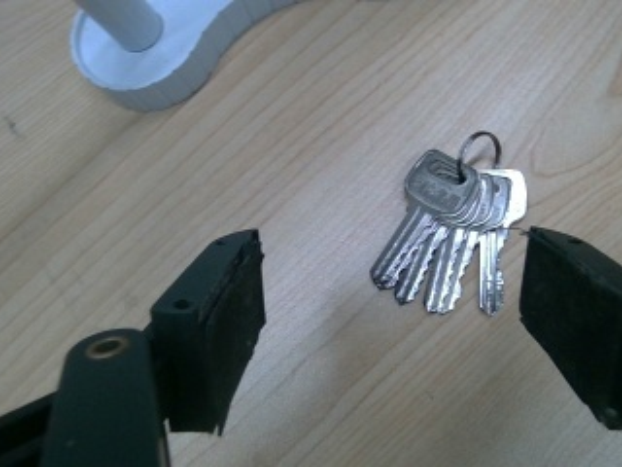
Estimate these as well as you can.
How far does pixel (51, 382) lie from the point of view of this shot, in millimetres? Reply in plain English.
Pixel (51, 382) sits about 164 mm away.
How far off is pixel (484, 310) from whoever took this picture, in millimetres? Reply in plain English.
138 mm or so.
Compare pixel (346, 76) with the keys at pixel (453, 228): which one is closer to the camera? Reply in plain English.
The keys at pixel (453, 228) are nearer.
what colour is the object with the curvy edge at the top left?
it's a pale bluish grey.
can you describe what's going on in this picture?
a bunch of silver keys on a ring is lying on a light wood-grain surface, between the two dark jaws of a gripper. a pale grey-blue object with a curved outline and an upright post sits at the top left.
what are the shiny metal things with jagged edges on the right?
they're a bunch of keys on a metal ring.
